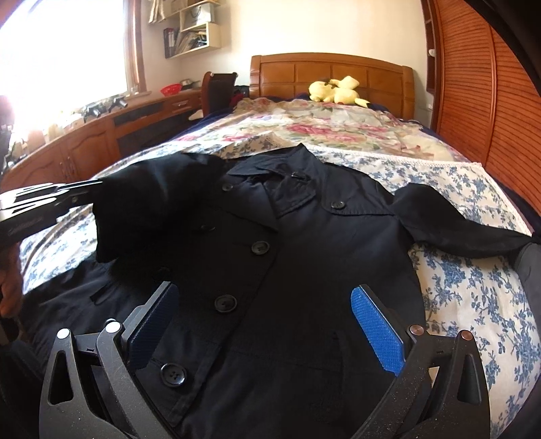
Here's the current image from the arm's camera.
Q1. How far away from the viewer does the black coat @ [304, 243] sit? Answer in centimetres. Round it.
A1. Somewhere near 28 cm.

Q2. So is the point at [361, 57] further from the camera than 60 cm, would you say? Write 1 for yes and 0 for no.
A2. 1

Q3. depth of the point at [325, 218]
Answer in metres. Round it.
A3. I'd estimate 0.32 m.

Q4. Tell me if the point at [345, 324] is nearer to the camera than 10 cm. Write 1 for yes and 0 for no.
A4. 0

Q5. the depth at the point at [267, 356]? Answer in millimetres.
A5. I'd estimate 151 mm.

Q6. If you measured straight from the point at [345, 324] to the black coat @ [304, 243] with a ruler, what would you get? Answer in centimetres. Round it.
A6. 13 cm or so.

